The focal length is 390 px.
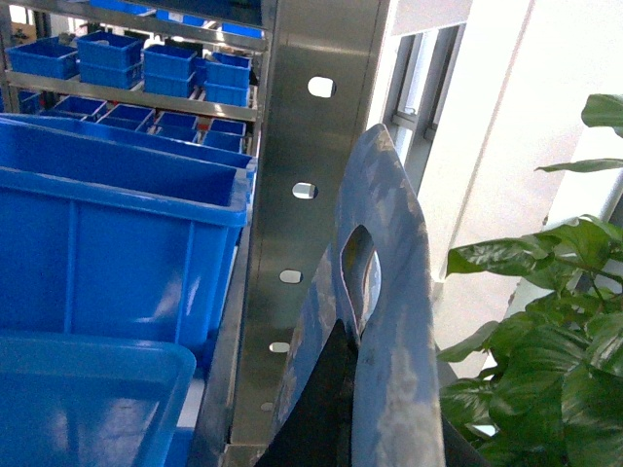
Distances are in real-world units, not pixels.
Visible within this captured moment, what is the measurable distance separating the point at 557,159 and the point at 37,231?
4.185 feet

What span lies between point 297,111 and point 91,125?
91.0 centimetres

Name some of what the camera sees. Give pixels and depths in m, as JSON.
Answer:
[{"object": "perforated steel post", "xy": [303, 195], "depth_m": 0.198}, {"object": "green plant", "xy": [555, 332], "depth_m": 0.812}]

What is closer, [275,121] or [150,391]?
[275,121]

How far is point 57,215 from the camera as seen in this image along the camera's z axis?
1.094 ft

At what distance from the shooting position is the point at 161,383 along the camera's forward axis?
1.189 feet

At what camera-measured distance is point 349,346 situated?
83 mm

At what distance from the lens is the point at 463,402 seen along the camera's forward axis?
965mm

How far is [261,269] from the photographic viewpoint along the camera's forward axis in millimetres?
211

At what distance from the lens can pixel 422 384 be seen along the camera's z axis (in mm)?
62

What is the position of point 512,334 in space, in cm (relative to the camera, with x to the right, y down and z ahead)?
(44.2, 21.5, 90.2)

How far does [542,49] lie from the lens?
47.44 inches

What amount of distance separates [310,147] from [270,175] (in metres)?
0.02

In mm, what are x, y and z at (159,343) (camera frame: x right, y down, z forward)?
(-157, 99, 375)

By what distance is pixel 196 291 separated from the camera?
379 mm

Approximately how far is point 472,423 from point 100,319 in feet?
2.92

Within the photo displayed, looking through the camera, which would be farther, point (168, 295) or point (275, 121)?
point (168, 295)

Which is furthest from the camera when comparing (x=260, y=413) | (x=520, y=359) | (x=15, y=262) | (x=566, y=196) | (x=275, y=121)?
(x=566, y=196)
